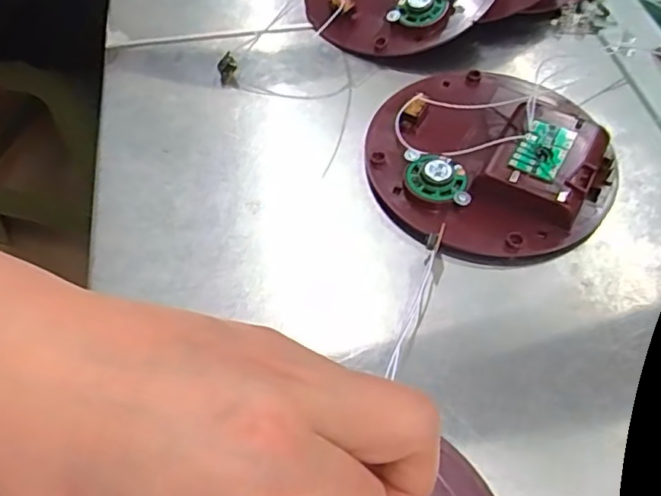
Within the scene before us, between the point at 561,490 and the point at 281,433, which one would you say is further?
the point at 561,490

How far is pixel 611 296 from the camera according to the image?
1168 mm

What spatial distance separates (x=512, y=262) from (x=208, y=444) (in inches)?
7.27

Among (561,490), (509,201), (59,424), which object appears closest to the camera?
(59,424)

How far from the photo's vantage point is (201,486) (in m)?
0.13

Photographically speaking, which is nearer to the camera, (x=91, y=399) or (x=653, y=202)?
(x=91, y=399)

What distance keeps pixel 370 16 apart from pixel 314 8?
3.6 cm

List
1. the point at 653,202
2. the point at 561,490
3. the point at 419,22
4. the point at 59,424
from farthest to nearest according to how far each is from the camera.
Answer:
the point at 561,490, the point at 653,202, the point at 419,22, the point at 59,424

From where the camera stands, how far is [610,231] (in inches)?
41.65

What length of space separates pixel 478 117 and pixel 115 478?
0.841ft

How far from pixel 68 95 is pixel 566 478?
3.706 feet

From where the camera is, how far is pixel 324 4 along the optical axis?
0.37 m

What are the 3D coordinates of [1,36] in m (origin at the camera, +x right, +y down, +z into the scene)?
(-0.400, -0.258, 0.736)

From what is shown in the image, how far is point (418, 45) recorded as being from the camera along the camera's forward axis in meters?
0.35

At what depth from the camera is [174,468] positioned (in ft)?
0.43

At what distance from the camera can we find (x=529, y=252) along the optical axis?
27.4 cm

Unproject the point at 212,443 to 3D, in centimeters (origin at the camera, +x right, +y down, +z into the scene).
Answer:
(-2.6, 4.4, 13.5)

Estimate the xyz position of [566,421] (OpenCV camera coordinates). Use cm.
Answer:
(49.3, 36.2, 126.2)

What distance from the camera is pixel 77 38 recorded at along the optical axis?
2.394 feet

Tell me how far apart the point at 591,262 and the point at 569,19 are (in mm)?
832

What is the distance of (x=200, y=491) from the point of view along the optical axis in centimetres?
13.2

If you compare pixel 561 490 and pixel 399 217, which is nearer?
pixel 399 217

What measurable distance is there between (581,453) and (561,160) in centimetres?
111.6
